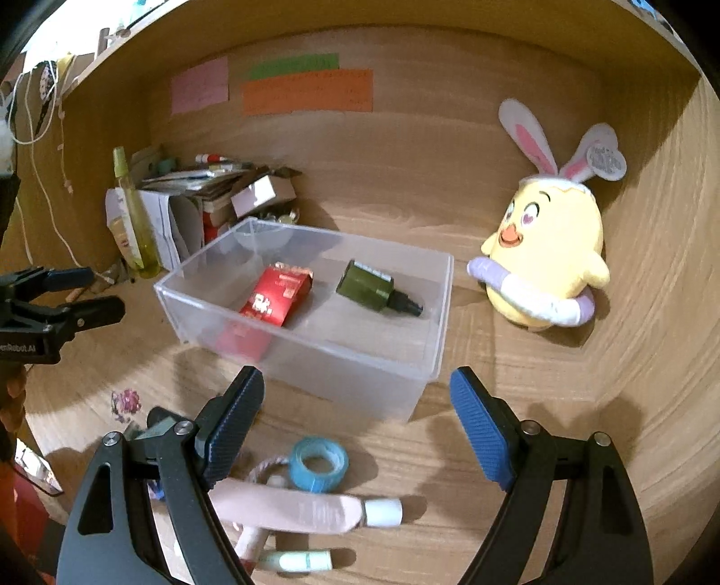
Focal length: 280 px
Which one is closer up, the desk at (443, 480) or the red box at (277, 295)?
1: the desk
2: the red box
1

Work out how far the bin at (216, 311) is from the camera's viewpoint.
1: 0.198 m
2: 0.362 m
1

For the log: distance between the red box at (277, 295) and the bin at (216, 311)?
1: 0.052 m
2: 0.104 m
2

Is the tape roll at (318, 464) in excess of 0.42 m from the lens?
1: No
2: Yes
1

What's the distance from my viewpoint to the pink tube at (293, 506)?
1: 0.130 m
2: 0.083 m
1

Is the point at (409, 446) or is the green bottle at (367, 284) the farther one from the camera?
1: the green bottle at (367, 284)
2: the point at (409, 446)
1

